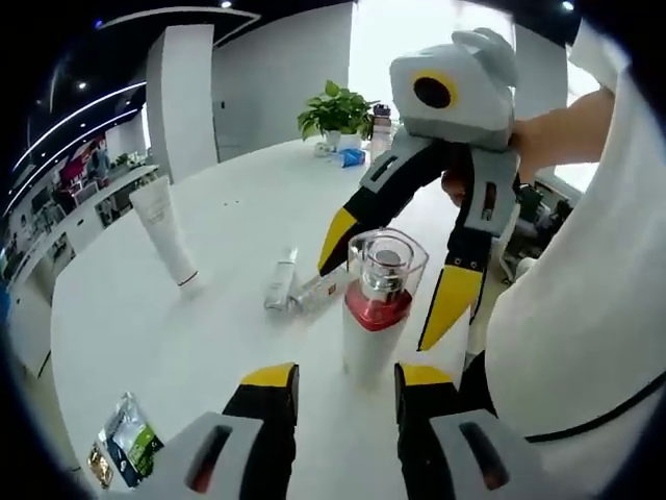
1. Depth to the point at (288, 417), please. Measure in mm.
Roughly 65 mm.
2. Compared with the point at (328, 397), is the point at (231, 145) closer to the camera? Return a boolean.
False
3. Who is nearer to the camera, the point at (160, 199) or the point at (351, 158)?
The point at (160, 199).
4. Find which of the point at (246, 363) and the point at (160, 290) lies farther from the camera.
The point at (160, 290).
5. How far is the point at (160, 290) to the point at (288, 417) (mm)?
Roughly 372 mm.
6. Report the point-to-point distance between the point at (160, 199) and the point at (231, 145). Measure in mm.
Roughly 3440 mm.
